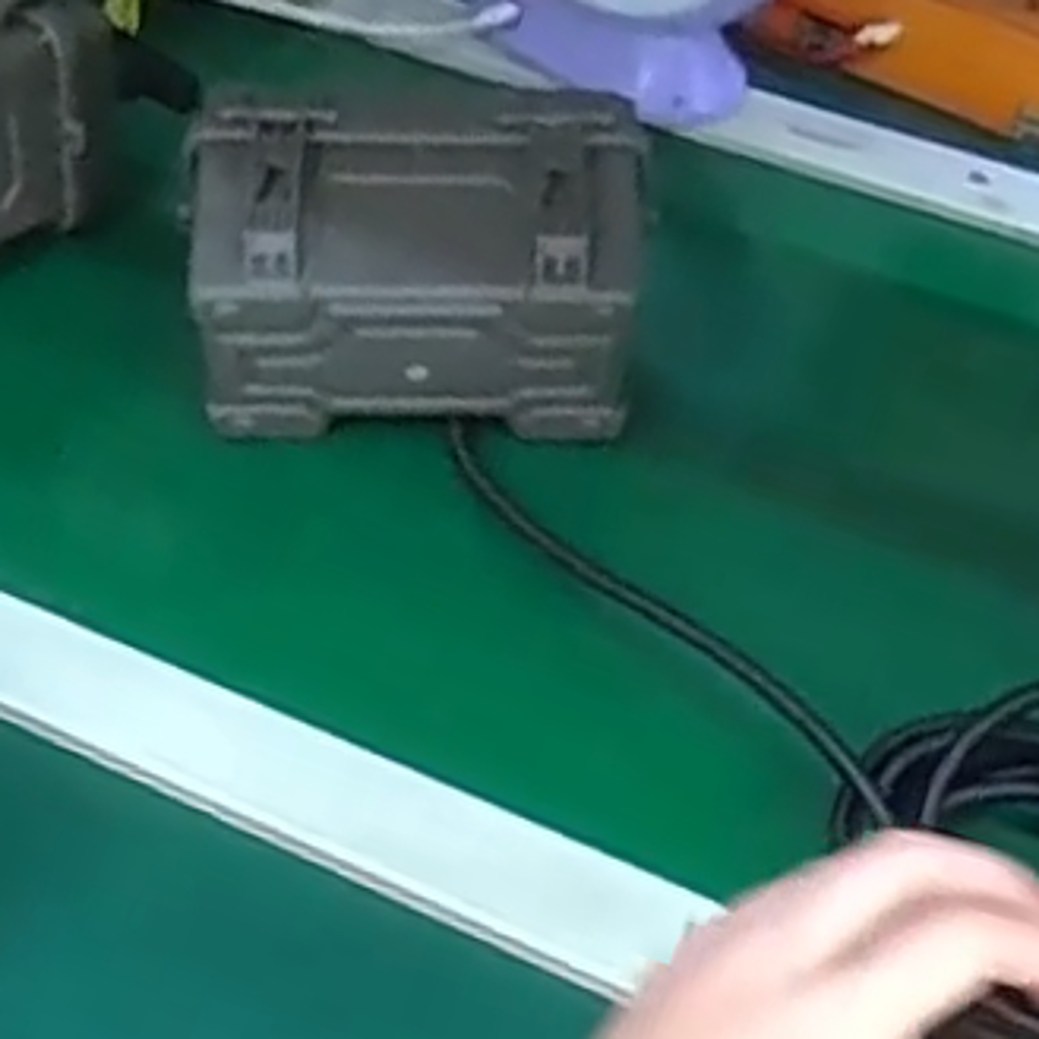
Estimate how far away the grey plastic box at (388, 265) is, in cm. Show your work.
Opposite edges: (186, 265), (643, 265)
Physical span ≈ 17.1 cm
Apparent span = 643 - 186 = 457 px
Focal length ≈ 1770 px
Depth = focal length · physical span / apparent span = 1770 · 17.1 / 457 = 66.2 cm
